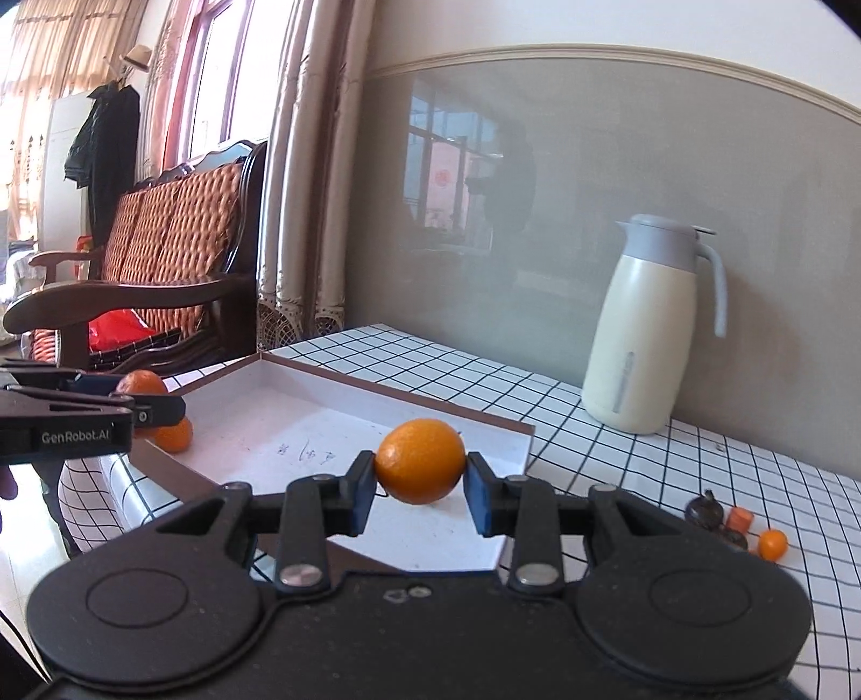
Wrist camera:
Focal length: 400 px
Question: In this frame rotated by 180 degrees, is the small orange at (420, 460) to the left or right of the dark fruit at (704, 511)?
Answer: Right.

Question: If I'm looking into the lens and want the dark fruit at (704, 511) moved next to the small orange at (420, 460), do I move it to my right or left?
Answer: Right.

